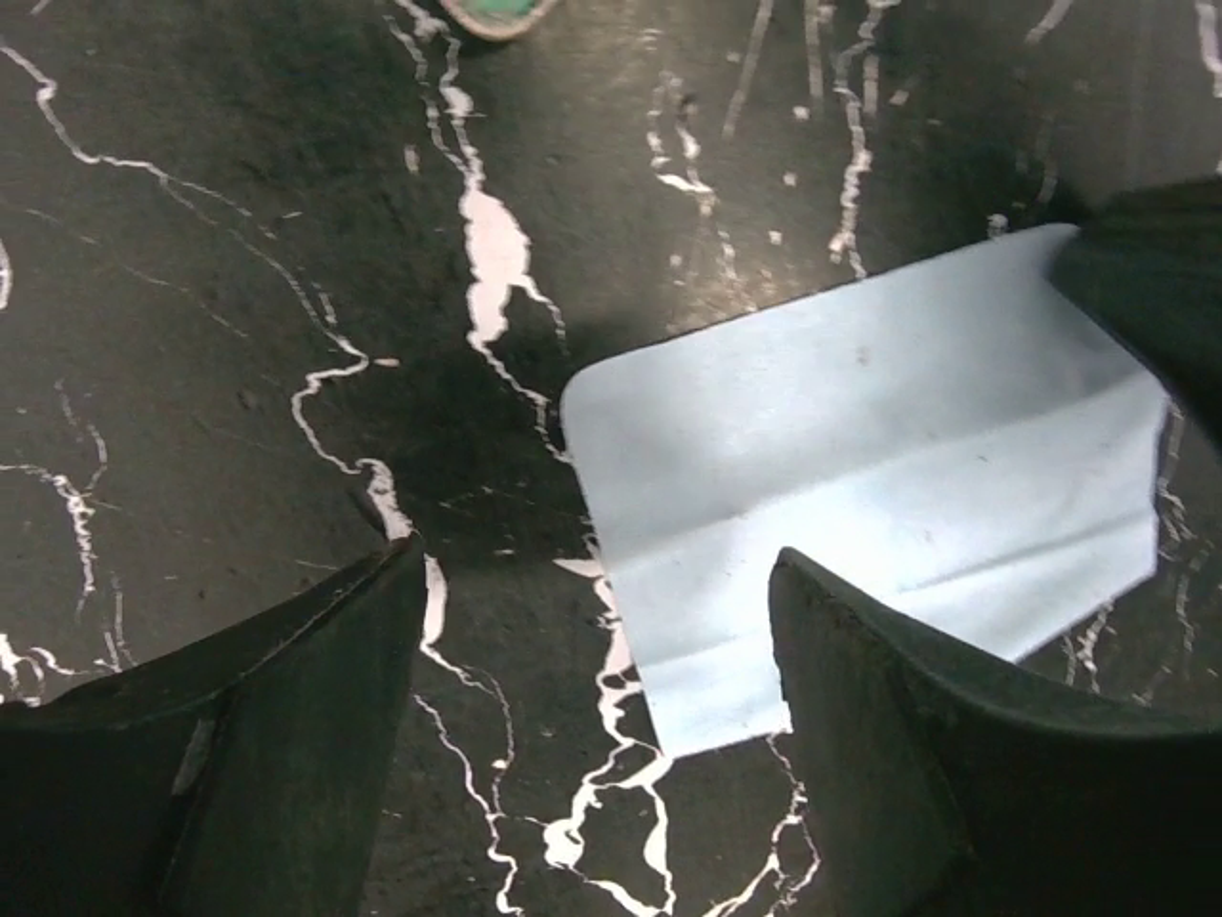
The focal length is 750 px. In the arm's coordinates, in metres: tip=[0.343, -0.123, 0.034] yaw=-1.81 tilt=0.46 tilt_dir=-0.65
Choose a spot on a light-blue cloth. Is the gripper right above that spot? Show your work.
Light-blue cloth: pixel (879, 480)
Going straight down, the gripper lands at: (574, 517)
Error right in the image ≈ 0.071 m
Error up in the image ≈ 0.004 m
Image right, in the arm's axes = (cos(yaw), sin(yaw)) = (cos(-1.81), sin(-1.81)) = (-0.237, -0.972)
Image up, in the arm's axes = (-sin(yaw), cos(yaw)) = (0.972, -0.237)
Move = error right × image right + error up × image up = 0.071 × (-0.237, -0.972) + 0.004 × (0.972, -0.237) = (-0.013, -0.070) m
Target = tip + move = (0.343, -0.123) + (-0.013, -0.070) = (0.330, -0.193) m
Length of the move = √((-0.013)² + (-0.070)²) = 0.071 m
Lined up (within 0.02 m)? 0.071 ≥ 0.02, so no
